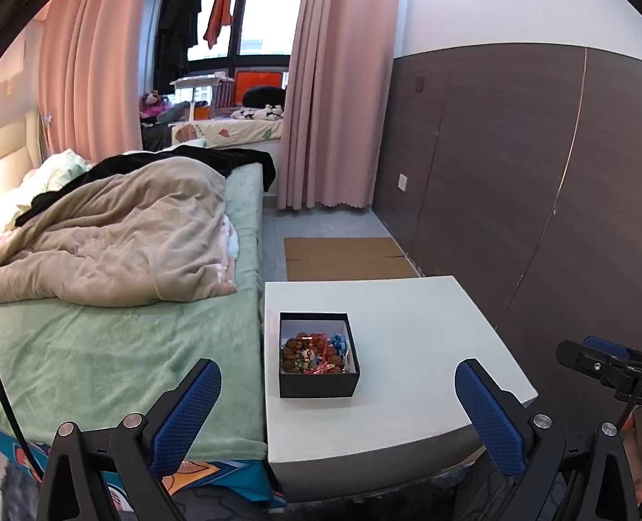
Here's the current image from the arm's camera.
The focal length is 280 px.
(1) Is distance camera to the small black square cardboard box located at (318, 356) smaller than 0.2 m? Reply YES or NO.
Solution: NO
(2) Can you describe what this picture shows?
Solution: Two black grippers with blue pads face a white table holding an open black box of beads and small items, beside a bed with green sheets and a beige blanket in a room with pink curtains.
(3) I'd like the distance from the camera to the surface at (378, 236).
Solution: The surface at (378, 236) sits about 1.763 m away.
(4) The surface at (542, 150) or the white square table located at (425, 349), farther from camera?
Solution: The farther one is the surface at (542, 150).
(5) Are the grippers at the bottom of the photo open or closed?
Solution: Both grippers look open.
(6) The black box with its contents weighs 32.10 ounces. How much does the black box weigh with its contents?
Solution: 32.10 ounces
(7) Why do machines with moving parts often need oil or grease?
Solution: Oil or grease reduces friction and wear between the moving parts.
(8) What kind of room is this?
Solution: A bedroom
